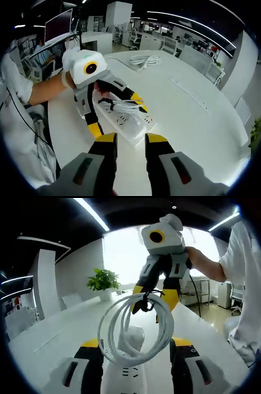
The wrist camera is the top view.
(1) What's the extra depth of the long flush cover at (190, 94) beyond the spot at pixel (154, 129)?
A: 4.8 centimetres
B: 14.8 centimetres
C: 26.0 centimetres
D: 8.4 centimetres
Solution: B: 14.8 centimetres
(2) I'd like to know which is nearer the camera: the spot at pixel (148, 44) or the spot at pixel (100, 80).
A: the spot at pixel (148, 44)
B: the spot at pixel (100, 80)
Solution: B: the spot at pixel (100, 80)
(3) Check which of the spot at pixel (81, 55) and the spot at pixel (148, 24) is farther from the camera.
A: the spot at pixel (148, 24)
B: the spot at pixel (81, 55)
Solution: A: the spot at pixel (148, 24)
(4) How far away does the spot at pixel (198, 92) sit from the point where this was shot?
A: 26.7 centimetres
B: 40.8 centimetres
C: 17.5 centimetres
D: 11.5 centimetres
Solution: B: 40.8 centimetres
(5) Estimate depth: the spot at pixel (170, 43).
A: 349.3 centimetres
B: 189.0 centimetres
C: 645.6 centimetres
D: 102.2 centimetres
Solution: B: 189.0 centimetres
